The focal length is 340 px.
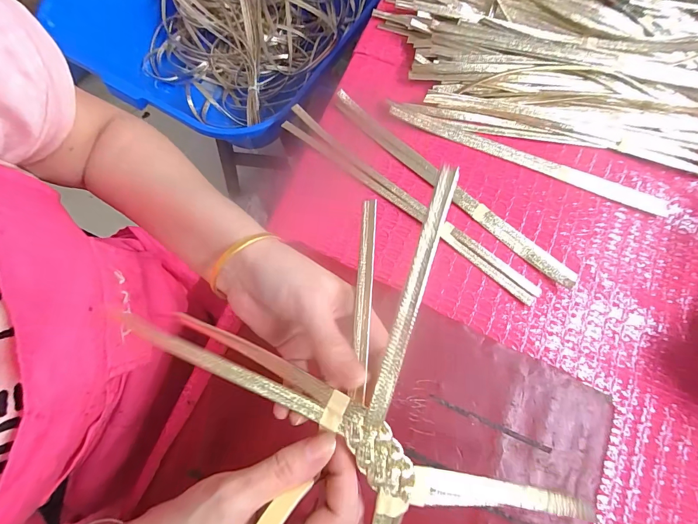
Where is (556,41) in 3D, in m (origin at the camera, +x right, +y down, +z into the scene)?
(0.232, -0.246, 0.378)

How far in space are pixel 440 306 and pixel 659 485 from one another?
0.728ft

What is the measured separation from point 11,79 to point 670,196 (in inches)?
21.84

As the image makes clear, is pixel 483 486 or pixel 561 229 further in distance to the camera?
pixel 561 229

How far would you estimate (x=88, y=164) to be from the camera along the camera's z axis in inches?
10.13

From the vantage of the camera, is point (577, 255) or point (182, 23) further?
point (182, 23)

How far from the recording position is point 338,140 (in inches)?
14.72

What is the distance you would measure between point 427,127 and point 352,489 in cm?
34.5

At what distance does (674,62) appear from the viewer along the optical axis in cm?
36.4

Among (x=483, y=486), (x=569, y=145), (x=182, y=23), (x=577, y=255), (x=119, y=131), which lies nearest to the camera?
(x=483, y=486)

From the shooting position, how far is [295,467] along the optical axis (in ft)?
0.54

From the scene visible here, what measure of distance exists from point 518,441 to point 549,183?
0.838 feet

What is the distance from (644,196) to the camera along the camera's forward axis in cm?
35.5

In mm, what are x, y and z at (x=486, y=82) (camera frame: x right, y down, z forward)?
(153, -199, 375)

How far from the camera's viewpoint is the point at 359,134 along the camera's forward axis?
37.4 cm

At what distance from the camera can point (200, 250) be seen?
0.22 metres

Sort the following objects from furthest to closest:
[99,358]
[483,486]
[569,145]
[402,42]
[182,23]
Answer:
[182,23] → [402,42] → [569,145] → [99,358] → [483,486]

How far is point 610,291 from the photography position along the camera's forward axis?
1.065 feet

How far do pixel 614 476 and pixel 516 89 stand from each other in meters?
0.38

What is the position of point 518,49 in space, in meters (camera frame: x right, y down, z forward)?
(0.186, -0.233, 0.371)

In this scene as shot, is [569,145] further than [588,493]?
Yes

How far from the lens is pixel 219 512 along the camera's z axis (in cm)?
15.4

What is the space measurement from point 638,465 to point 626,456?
0.033 ft
